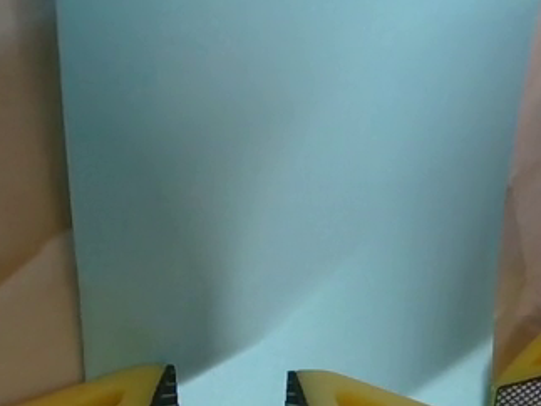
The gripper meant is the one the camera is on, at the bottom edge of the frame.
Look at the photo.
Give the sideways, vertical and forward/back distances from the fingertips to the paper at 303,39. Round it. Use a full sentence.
Seen from the gripper's frame, the fingertips reach the paper at 303,39 by moving 1 centimeter to the right, 5 centimeters up and 2 centimeters forward.
